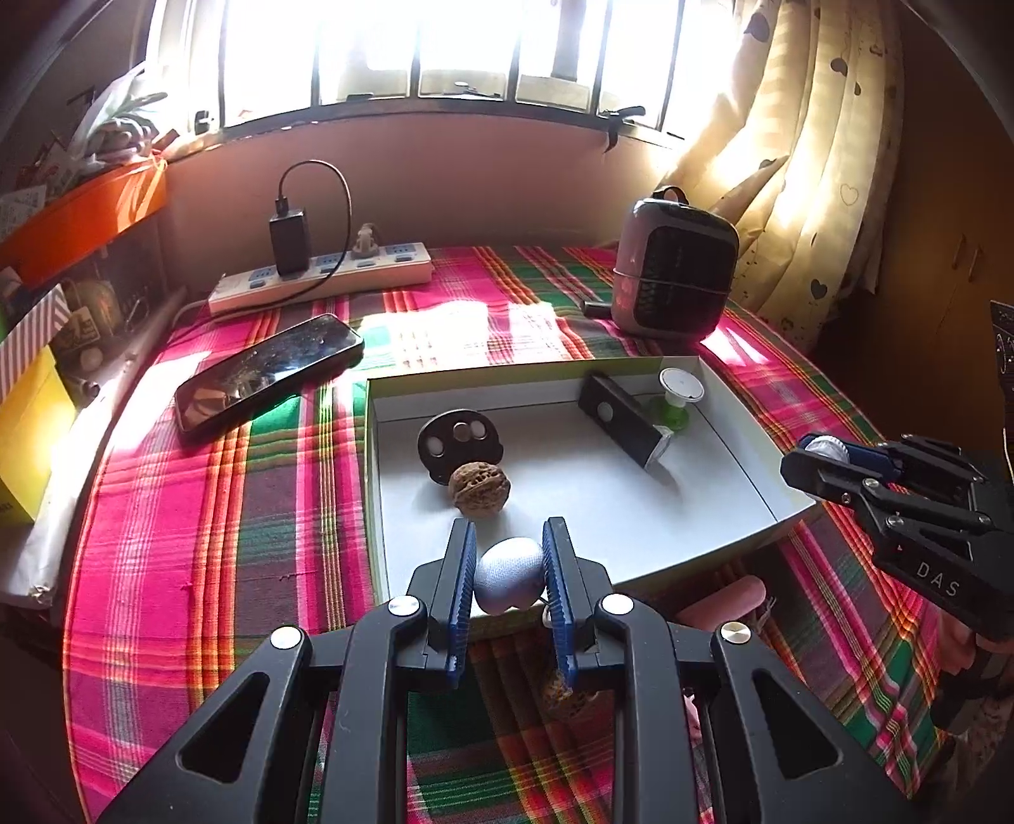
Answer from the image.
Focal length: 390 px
**The green-and-white stand at 677,397 or the walnut at 479,487, farther from camera? Tell me briefly.**
That's the green-and-white stand.

**The phone at 267,374 or the small heater at 675,279, farther from camera? Tell me briefly.**
That's the small heater.

**The black disc at 458,439 or the charger at 288,243, farther from camera? Tell me briefly.**
That's the charger.

**The white cap at 827,449 or the black bar at 625,422, farther from camera? Tell me briefly.**
That's the black bar.

**Determine the physical width of the black bar at 625,422. In inches, please. Tell me briefly.**
1.1 inches wide.

**Measured side to side, is the walnut at 479,487 larger than 1.7 inches? True or false?**
False

